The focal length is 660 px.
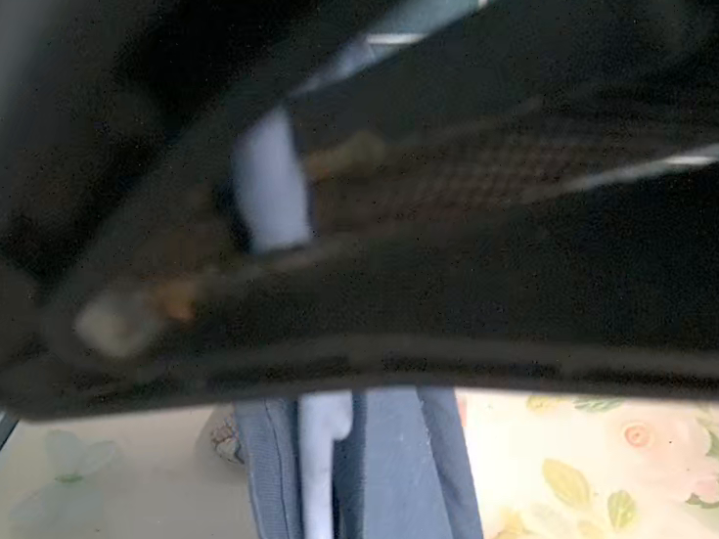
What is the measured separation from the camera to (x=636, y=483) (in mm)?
544

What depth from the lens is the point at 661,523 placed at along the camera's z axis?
1.701 feet

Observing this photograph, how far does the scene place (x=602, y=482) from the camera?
54.5cm

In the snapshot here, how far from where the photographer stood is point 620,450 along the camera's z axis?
0.57 m

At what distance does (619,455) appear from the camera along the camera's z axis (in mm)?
563

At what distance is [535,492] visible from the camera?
0.54 m

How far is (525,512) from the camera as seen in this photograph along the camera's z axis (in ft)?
1.73
